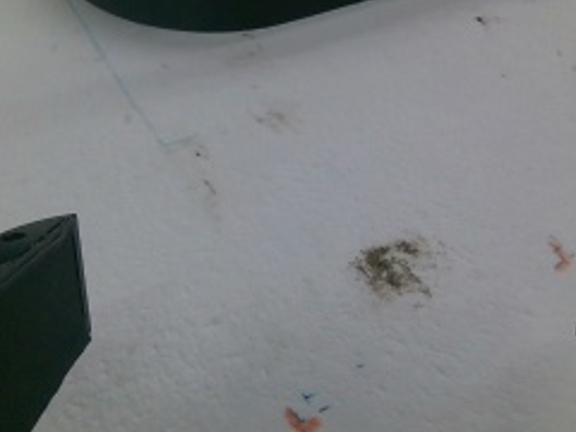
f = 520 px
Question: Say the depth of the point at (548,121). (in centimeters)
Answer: 20.6 centimeters.

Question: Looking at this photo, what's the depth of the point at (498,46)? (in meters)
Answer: 0.236 meters.

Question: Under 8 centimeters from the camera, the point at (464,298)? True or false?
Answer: False.

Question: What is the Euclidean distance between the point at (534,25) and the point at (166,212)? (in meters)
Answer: 0.203 meters.

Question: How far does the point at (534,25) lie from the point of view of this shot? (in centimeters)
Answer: 25.1 centimeters.

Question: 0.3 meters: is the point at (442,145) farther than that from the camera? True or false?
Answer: False.

